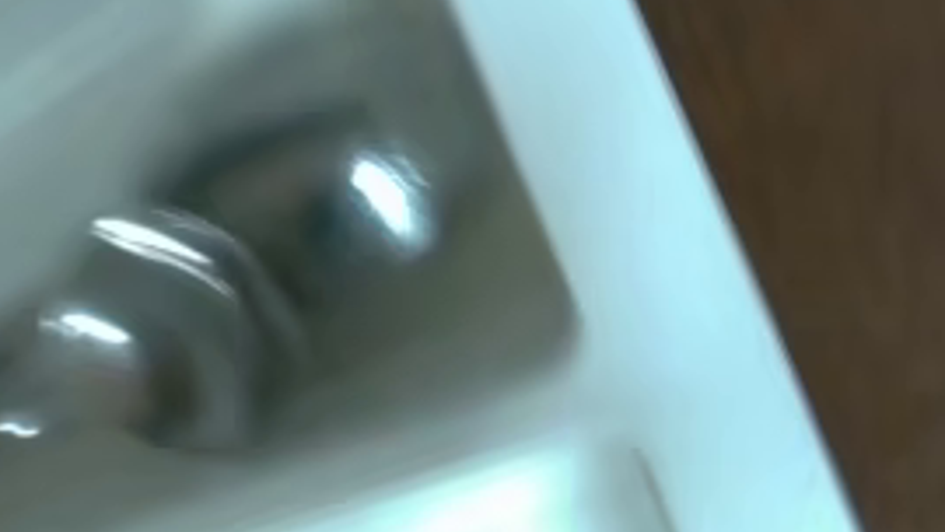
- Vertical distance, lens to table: 0.167 m.
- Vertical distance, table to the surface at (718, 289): 0.050 m.
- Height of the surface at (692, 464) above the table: 0.050 m.
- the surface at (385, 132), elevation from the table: 0.000 m.
